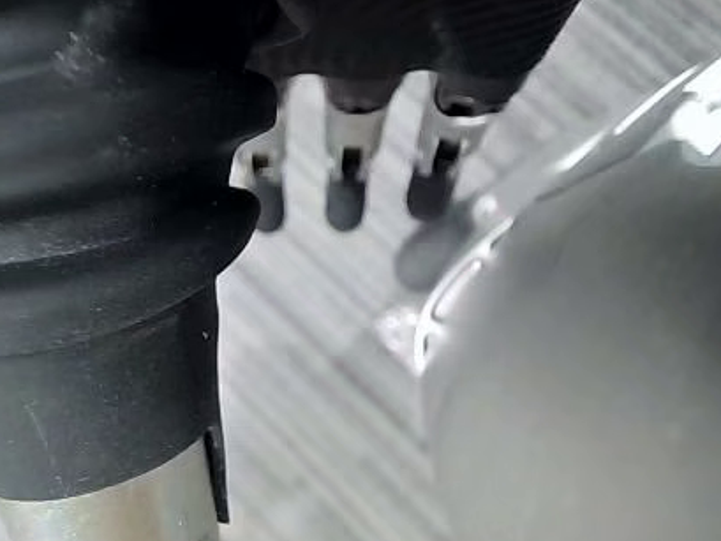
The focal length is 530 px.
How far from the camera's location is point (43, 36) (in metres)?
0.05

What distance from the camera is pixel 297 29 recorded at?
0.07m

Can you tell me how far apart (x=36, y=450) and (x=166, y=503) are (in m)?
0.02

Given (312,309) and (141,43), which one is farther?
(312,309)

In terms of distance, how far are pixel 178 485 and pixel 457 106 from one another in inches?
4.41

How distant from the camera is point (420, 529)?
58.0 centimetres

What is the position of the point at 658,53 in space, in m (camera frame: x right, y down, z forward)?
(0.281, -0.207, 0.573)

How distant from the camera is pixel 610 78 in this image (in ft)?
1.88

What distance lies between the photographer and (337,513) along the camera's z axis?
1.903ft

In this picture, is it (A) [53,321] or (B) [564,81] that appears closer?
(A) [53,321]

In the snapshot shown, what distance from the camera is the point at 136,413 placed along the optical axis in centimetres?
6.5

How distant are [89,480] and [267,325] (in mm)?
515

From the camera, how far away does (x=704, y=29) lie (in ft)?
1.88

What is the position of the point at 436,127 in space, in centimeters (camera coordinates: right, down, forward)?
(2.1, -4.0, 15.8)

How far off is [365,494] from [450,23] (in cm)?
55.9

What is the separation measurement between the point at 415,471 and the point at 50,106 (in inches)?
23.00

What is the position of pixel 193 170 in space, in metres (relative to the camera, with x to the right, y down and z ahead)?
(-0.020, -0.012, 0.063)

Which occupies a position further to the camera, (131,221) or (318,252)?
(318,252)

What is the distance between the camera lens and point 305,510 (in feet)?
1.90

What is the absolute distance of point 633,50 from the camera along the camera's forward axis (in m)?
0.57

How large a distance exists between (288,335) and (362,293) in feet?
0.30
